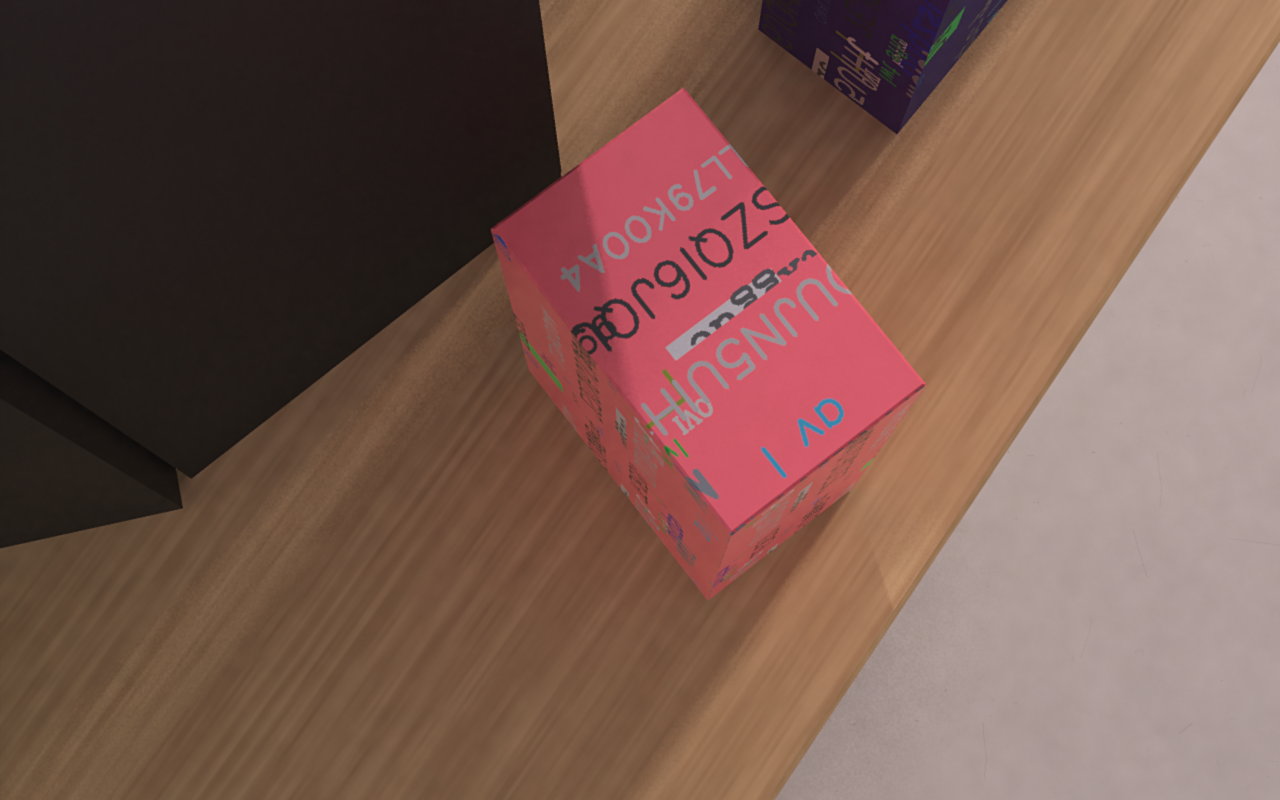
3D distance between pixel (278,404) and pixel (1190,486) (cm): 107.2
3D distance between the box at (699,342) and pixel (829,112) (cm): 21.2
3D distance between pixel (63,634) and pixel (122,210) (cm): 23.9
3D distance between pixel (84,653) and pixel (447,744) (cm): 12.2
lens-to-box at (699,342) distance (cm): 46.9
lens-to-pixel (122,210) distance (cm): 42.8
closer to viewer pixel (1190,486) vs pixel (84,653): pixel (84,653)
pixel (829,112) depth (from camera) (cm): 65.7
